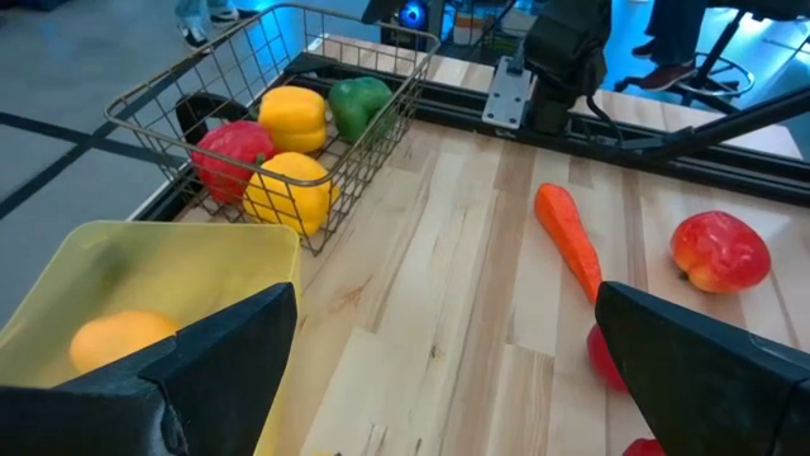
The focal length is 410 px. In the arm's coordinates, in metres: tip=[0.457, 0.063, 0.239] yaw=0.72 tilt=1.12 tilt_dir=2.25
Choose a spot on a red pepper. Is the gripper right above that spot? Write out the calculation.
Red pepper: at (241, 141)
Spot straight below the gripper: below the image
Offset right in the image ≈ -0.169 m
Offset up in the image ≈ 0.291 m
Image right, in the arm's axes = (cos(yaw), sin(yaw)) = (cos(0.72), sin(0.72)) = (0.752, 0.659)
Image up, in the arm's axes = (-sin(yaw), cos(yaw)) = (-0.659, 0.752)
Move = offset right × image right + offset up × image up = -0.169 × (0.752, 0.659) + 0.291 × (-0.659, 0.752) = (-0.319, 0.107) m
Target = tip + move = (0.457, 0.063) + (-0.319, 0.107) = (0.138, 0.170) m
Length of the move = √((-0.319)² + 0.107²) = 0.336 m
Lined up (within 0.02 m)? 0.336 ≥ 0.02, so no
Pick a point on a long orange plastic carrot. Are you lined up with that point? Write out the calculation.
Long orange plastic carrot: at (554, 210)
Spot straight below the gripper: below the image
Offset right in the image ≈ 0.158 m
Offset up in the image ≈ 0.254 m
Image right, in the arm's axes = (cos(yaw), sin(yaw)) = (cos(0.72), sin(0.72)) = (0.752, 0.659)
Image up, in the arm's axes = (-sin(yaw), cos(yaw)) = (-0.659, 0.752)
Move = offset right × image right + offset up × image up = 0.158 × (0.752, 0.659) + 0.254 × (-0.659, 0.752) = (-0.049, 0.295) m
Target = tip + move = (0.457, 0.063) + (-0.049, 0.295) = (0.408, 0.358) m
Length of the move = √((-0.049)² + 0.295²) = 0.299 m
Lined up (within 0.02 m)? 0.299 ≥ 0.02, so no
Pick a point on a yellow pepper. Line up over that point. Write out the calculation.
Yellow pepper: at (294, 105)
Spot straight below the gripper: below the image
Offset right in the image ≈ -0.129 m
Offset up in the image ≈ 0.361 m
Image right, in the arm's axes = (cos(yaw), sin(yaw)) = (cos(0.72), sin(0.72)) = (0.752, 0.659)
Image up, in the arm's axes = (-sin(yaw), cos(yaw)) = (-0.659, 0.752)
Move = offset right × image right + offset up × image up = -0.129 × (0.752, 0.659) + 0.361 × (-0.659, 0.752) = (-0.335, 0.186) m
Target = tip + move = (0.457, 0.063) + (-0.335, 0.186) = (0.122, 0.249) m
Length of the move = √((-0.335)² + 0.186²) = 0.383 m
Lined up already (within 0.02 m)? 0.383 ≥ 0.02, so no
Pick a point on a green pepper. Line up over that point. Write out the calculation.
Green pepper: at (361, 95)
Spot straight below the gripper: below the image
Offset right in the image ≈ -0.057 m
Offset up in the image ≈ 0.387 m
Image right, in the arm's axes = (cos(yaw), sin(yaw)) = (cos(0.72), sin(0.72)) = (0.752, 0.659)
Image up, in the arm's axes = (-sin(yaw), cos(yaw)) = (-0.659, 0.752)
Move = offset right × image right + offset up × image up = -0.057 × (0.752, 0.659) + 0.387 × (-0.659, 0.752) = (-0.298, 0.253) m
Target = tip + move = (0.457, 0.063) + (-0.298, 0.253) = (0.159, 0.316) m
Length of the move = √((-0.298)² + 0.253²) = 0.391 m
Lined up already (within 0.02 m)? 0.391 ≥ 0.02, so no
